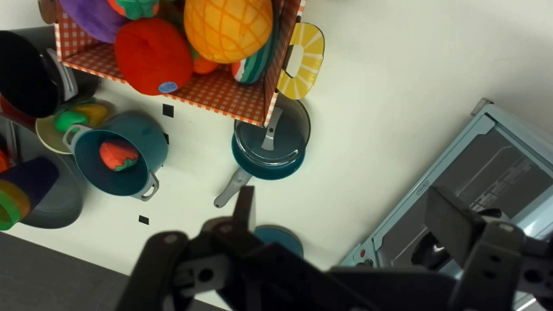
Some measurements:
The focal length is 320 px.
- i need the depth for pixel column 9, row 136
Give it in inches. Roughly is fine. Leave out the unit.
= 21
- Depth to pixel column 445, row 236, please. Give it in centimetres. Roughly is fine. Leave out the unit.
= 14
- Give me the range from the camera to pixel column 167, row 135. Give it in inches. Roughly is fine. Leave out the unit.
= 21
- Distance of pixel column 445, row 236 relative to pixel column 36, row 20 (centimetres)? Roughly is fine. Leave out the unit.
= 57
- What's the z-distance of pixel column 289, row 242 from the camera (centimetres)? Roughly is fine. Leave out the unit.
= 59
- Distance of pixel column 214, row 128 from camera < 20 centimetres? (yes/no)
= no
